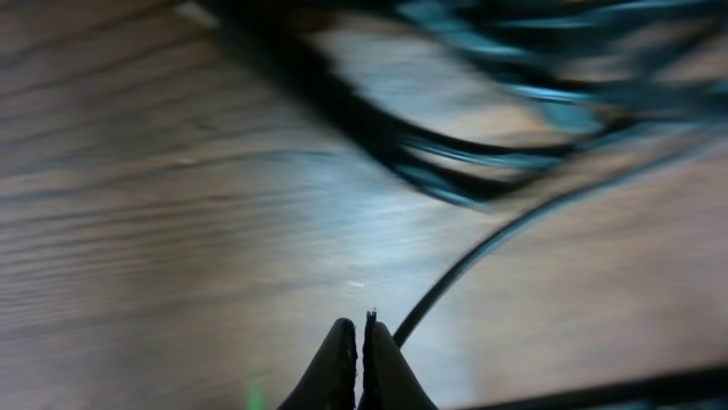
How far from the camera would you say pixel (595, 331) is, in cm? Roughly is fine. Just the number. 24
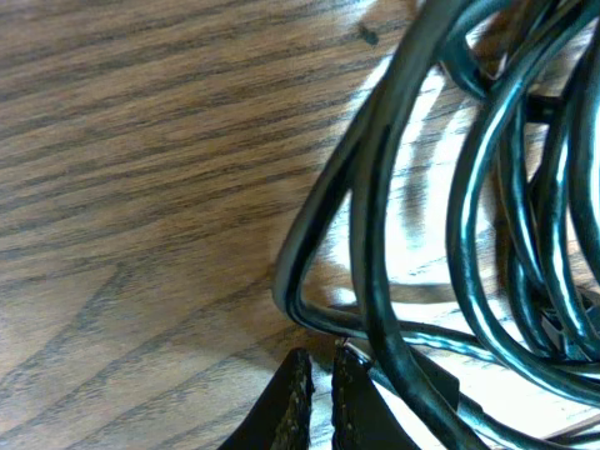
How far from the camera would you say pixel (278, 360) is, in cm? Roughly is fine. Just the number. 10
